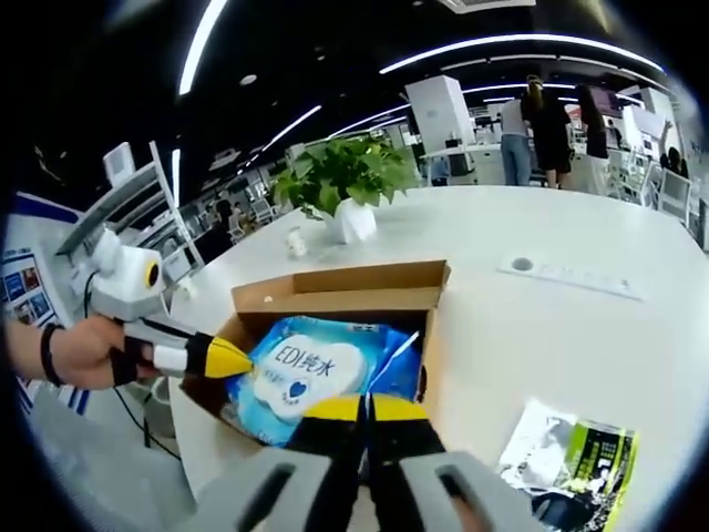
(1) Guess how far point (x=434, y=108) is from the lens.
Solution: 4071 mm
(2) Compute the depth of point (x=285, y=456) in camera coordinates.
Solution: 55 mm
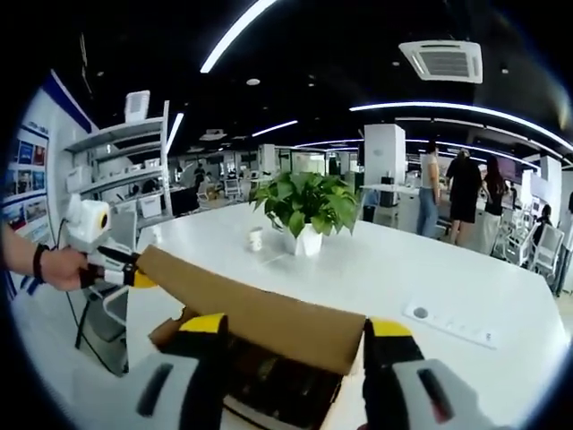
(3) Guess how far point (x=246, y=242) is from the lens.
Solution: 821 mm
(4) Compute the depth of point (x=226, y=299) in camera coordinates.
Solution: 132 mm
